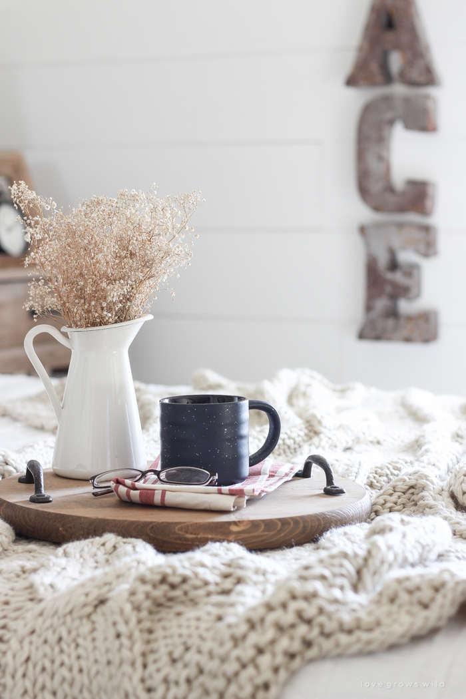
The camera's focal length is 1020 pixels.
[request] Estimate depth: the spot at pixel [87, 166].
(a) 64.0 cm (b) 323.0 cm (c) 188.3 cm (d) 109.8 cm
[reply] (b) 323.0 cm
[request] Depth to the folded cloth napkin at [202, 492], please.
(a) 52.4 cm (b) 26.4 cm (c) 104.1 cm (d) 206.7 cm
[reply] (c) 104.1 cm
[request] distance from the weathered metal letter at [380, 152] to the navy blue speckled mug at [213, 434]?
(a) 88.2 cm (b) 189.0 cm
[reply] (b) 189.0 cm
[request] Can you estimate how far the dried baby's breath bouquet at [103, 253] is from the folded cloth napkin at [202, 492]?
(a) 29.9 cm (b) 67.4 cm (c) 44.9 cm (d) 101.2 cm
[reply] (a) 29.9 cm
[request] Give me the range from the camera to the dried baby's breath bouquet.
(a) 114.6 cm (b) 190.3 cm
[reply] (a) 114.6 cm
